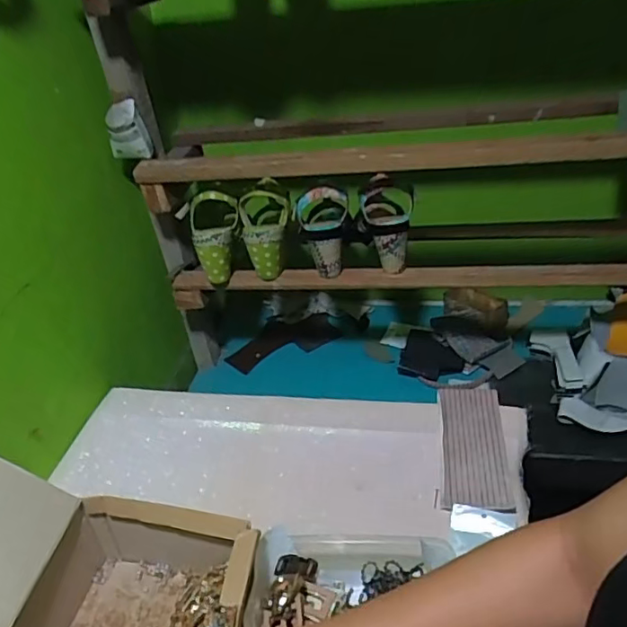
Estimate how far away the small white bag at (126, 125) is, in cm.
82.3
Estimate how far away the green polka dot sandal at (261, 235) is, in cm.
86.1
